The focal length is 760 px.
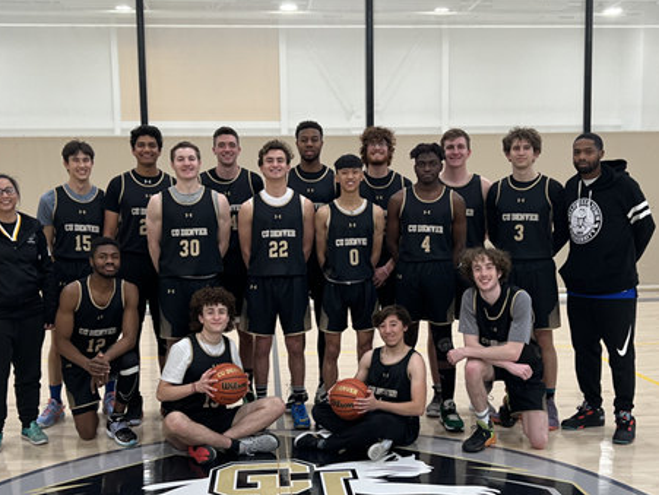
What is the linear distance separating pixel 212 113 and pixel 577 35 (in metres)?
4.96

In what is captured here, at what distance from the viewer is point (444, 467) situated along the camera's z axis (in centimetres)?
383

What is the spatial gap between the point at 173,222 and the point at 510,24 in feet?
23.7

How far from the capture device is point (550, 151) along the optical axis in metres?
10.2

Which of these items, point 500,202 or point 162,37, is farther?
point 162,37

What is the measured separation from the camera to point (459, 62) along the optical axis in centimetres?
1020

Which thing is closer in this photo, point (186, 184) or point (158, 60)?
point (186, 184)

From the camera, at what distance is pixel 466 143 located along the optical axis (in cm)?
464

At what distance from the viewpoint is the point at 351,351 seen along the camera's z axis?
684 centimetres

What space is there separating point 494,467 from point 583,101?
7548mm

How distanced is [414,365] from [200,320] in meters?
1.18

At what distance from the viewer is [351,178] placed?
4439 mm

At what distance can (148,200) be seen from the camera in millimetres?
4760

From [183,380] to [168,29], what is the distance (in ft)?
22.5

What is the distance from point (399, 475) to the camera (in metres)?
3.72

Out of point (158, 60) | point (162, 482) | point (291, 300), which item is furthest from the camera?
point (158, 60)

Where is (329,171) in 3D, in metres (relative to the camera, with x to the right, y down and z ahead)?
(0.00, -0.51, 5.09)

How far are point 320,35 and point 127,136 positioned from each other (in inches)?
111

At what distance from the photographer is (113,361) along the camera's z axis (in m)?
4.47

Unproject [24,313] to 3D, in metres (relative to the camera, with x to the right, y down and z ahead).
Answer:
(-1.72, 0.37, 4.23)

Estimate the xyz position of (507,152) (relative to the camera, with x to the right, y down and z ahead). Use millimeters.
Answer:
(1061, -563, 4550)

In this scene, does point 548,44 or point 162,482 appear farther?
point 548,44

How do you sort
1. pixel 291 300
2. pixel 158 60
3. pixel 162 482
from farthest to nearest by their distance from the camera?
pixel 158 60 → pixel 291 300 → pixel 162 482
